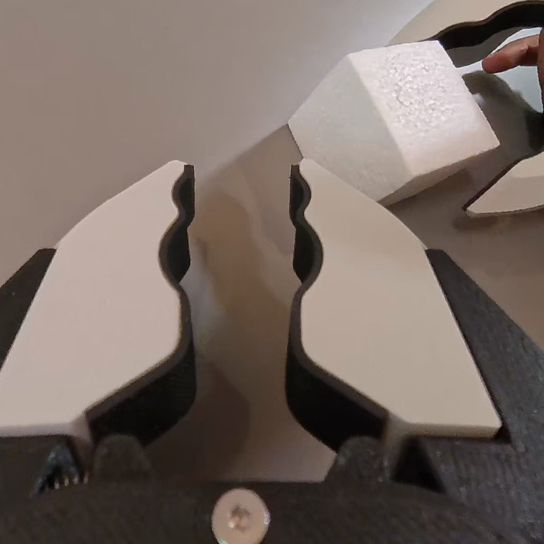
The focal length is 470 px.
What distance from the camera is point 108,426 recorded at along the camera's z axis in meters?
0.068

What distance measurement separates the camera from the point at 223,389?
6.20 inches

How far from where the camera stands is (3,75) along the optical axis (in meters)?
0.147

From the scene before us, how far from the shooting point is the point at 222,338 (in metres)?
0.161

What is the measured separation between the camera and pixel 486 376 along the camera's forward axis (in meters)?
0.074

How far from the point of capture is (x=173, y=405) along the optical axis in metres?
0.077

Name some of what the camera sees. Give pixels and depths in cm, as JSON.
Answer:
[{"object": "cube", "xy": [404, 106], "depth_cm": 15.7}]

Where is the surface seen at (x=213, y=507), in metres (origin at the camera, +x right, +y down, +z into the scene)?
(-0.007, 0.025, 0.056)

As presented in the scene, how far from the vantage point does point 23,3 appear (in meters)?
0.155

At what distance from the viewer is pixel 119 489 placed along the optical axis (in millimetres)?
56
